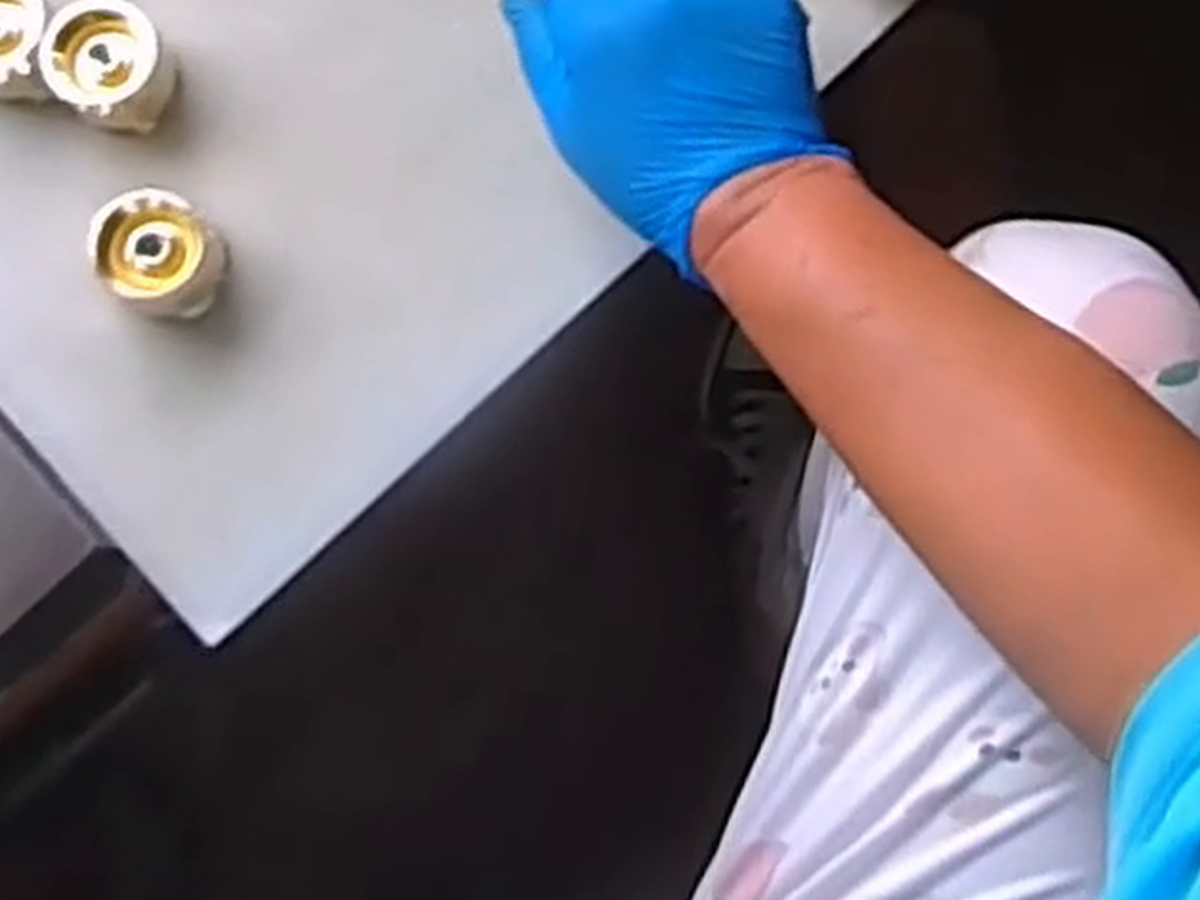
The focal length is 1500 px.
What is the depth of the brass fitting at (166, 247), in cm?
54.7
